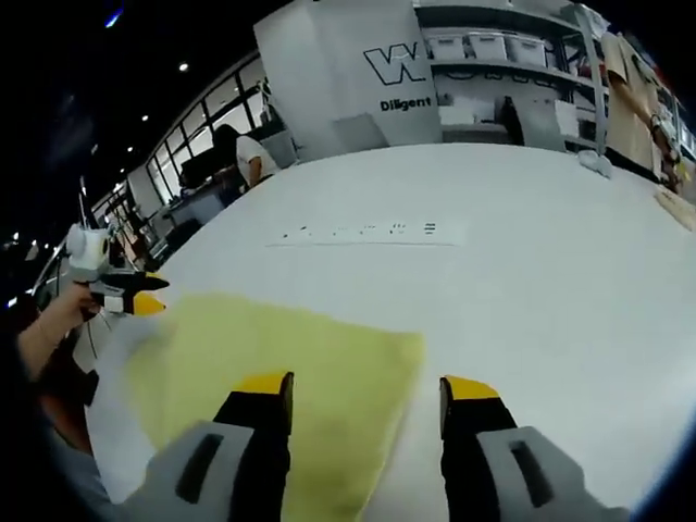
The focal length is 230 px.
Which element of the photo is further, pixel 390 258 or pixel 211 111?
pixel 211 111

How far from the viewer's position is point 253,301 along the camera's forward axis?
0.250 meters

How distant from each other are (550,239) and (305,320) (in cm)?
29.7

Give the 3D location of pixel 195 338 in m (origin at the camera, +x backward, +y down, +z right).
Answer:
(-0.220, 0.082, -0.203)

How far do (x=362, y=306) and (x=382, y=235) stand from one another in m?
0.118

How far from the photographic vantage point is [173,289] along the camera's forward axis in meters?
0.349

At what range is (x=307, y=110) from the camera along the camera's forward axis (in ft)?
6.158

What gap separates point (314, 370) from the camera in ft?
0.531

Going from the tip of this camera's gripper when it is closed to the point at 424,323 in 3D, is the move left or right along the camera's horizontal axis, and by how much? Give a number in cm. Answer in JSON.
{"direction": "right", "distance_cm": 4.1}

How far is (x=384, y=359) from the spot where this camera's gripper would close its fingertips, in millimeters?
32

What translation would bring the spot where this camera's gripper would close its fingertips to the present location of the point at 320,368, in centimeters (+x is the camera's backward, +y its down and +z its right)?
(-3.5, 1.8, -4.2)

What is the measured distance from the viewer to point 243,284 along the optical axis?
0.290 metres

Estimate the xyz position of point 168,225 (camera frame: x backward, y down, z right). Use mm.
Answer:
(-3185, -892, -3696)

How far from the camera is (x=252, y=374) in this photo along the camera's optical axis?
0.168m

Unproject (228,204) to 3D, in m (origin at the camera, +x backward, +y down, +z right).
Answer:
(-1.770, -0.608, -1.192)

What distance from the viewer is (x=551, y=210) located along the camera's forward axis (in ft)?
0.822

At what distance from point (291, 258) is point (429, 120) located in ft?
7.549

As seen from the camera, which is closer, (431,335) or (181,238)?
(431,335)

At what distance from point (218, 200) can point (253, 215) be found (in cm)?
160.1

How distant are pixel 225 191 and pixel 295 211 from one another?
5.829ft

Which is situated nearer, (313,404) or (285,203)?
(313,404)

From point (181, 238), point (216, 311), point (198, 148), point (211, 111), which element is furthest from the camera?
point (198, 148)

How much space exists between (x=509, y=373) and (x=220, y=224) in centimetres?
70.9

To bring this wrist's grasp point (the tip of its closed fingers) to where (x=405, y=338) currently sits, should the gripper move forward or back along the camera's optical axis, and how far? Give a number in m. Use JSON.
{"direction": "forward", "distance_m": 0.042}

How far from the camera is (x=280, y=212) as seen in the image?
47.2cm

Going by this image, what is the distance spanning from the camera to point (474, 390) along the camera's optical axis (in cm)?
8.0

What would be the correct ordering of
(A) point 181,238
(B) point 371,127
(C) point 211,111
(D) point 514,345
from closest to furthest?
(D) point 514,345 < (B) point 371,127 < (A) point 181,238 < (C) point 211,111
